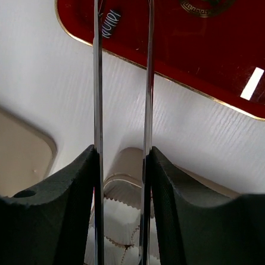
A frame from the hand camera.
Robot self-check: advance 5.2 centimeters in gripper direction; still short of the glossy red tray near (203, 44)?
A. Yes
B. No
A
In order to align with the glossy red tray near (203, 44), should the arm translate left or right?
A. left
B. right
B
